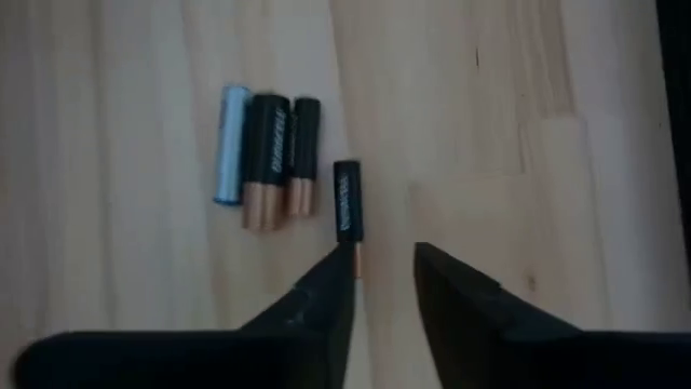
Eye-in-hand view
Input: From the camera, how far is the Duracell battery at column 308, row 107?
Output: It's roughly 0.125 metres from the lens.
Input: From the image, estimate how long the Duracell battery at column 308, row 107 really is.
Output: 0.042 metres end to end.
